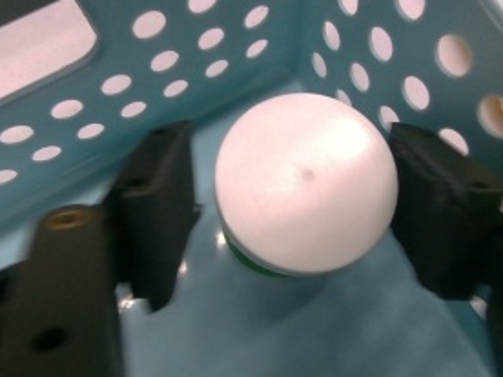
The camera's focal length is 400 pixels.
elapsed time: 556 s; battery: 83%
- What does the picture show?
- A round, white-topped object with a bit of green beneath it sits in a teal basket with holes in its sides, between two dark gripper jaws.
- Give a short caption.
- A white-topped item between gripper jaws in a teal perforated basket.
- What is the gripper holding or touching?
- No clear grip; something round and white is between the jaws
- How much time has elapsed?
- The elapsed time is 556 s.
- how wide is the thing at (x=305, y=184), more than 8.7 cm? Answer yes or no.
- no
